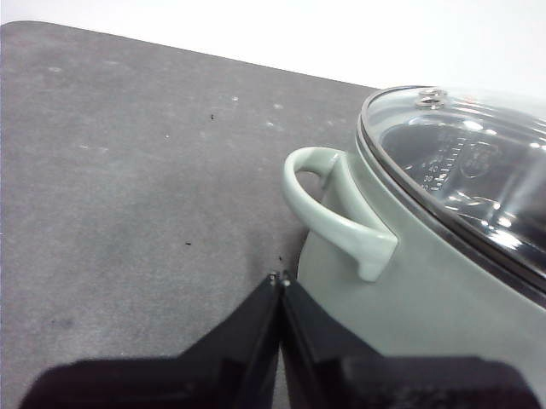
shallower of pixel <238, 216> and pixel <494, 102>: Pixel <494, 102>.
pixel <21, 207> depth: 29.6 cm.
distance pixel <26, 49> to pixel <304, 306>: 62.0 cm.
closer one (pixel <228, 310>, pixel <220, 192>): Pixel <228, 310>.
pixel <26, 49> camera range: 54.3 cm.
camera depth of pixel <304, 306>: 10.2 cm.
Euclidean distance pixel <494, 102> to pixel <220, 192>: 23.8 cm.
